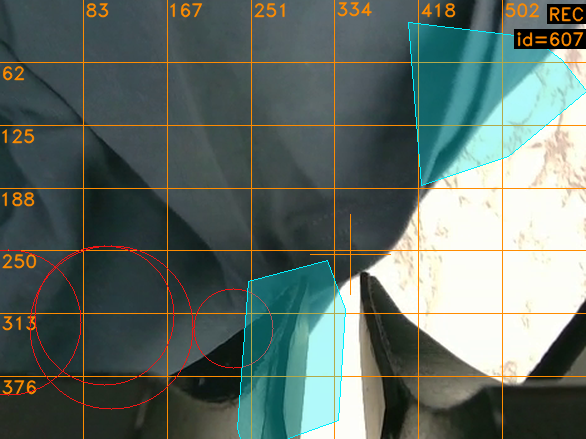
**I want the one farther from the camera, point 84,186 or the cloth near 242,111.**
the cloth near 242,111

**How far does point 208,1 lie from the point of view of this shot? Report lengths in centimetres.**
12.0 centimetres

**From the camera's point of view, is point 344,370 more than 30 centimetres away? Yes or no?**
no

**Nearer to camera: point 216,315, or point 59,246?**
point 59,246

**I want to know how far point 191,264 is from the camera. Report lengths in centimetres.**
13.5 centimetres

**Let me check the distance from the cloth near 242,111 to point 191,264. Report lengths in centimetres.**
4.3 centimetres

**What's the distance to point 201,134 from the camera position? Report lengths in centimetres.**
11.8 centimetres

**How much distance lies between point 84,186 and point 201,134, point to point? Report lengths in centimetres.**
2.8 centimetres

